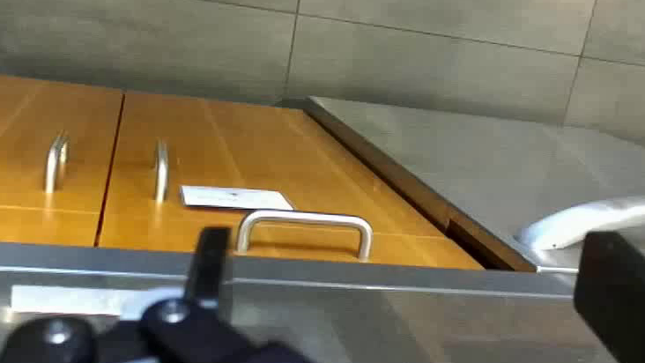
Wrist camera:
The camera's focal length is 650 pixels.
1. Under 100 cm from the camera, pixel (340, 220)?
yes
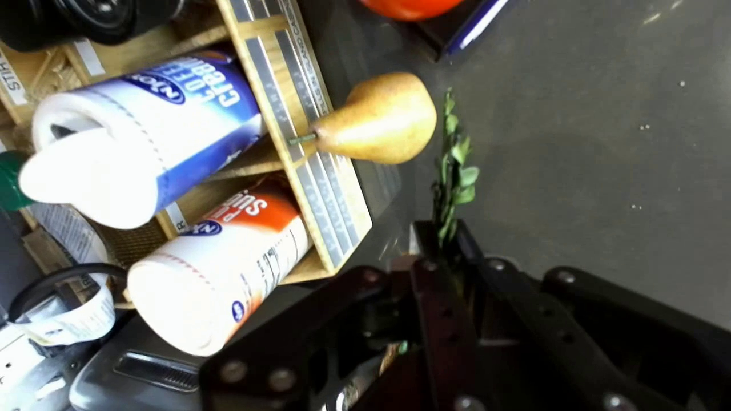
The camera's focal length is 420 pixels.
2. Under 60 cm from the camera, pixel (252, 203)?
yes
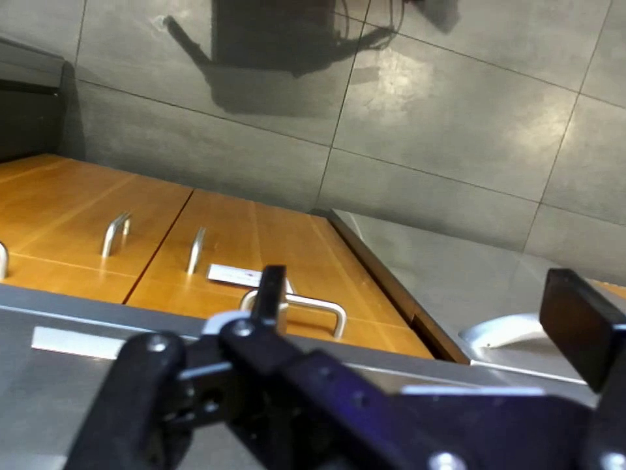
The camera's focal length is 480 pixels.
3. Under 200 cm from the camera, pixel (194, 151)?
yes
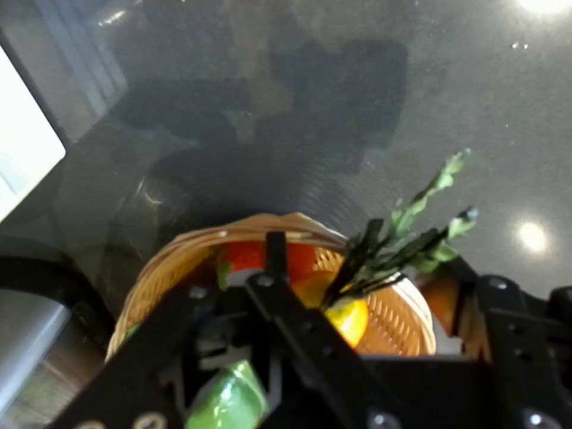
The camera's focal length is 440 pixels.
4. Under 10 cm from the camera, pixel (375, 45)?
no
